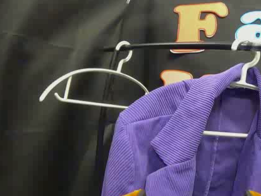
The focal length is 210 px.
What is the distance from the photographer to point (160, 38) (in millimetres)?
1013

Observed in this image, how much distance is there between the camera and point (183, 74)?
0.931 metres

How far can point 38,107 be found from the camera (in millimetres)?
783

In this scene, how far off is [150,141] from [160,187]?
0.246 ft

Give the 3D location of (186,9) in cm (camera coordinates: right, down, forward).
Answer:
(26.6, -54.1, 95.4)

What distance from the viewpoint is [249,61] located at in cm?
75.1

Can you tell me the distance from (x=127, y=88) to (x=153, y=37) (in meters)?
0.342

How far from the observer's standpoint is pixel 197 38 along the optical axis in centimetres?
89.6

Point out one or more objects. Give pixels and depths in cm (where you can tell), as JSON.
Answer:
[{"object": "white hanger", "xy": [245, 68]}, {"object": "purple corduroy jacket", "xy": [206, 164], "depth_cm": 33.1}]

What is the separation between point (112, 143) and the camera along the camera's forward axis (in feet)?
0.891

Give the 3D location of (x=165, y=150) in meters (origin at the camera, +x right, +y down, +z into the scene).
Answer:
(0.046, 0.084, 0.272)

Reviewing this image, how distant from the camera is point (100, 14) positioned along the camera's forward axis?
1039mm

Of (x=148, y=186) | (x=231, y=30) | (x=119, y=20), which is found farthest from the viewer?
(x=119, y=20)

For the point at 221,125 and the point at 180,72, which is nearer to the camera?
the point at 221,125

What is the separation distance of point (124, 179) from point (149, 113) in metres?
0.111

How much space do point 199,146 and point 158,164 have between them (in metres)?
0.096

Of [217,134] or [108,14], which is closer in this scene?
[217,134]

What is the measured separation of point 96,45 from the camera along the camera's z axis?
3.384 feet
